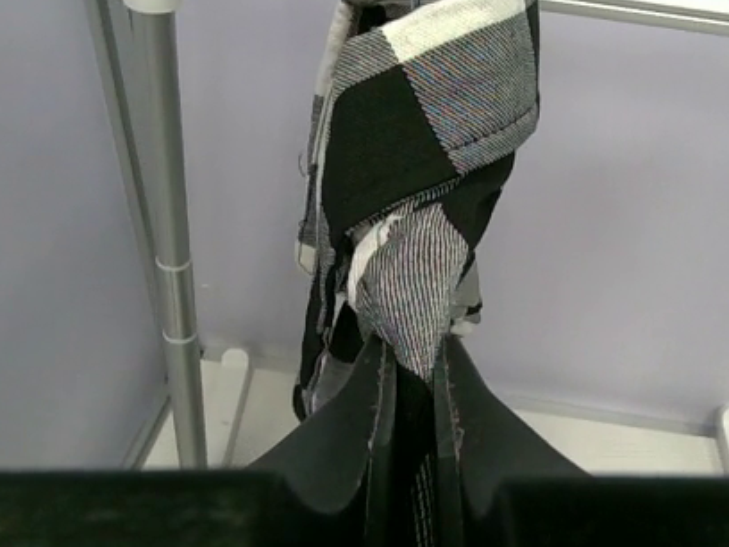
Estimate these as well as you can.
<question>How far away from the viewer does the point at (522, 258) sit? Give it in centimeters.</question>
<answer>66.1 cm</answer>
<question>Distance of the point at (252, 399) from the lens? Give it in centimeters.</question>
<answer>77.6 cm</answer>
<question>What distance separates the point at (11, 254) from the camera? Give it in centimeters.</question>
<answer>50.6 cm</answer>
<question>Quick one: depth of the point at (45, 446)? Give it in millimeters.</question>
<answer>594 mm</answer>
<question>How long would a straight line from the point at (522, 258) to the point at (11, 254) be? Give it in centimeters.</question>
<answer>42.6 cm</answer>
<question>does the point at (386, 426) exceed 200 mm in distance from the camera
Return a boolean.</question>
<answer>False</answer>
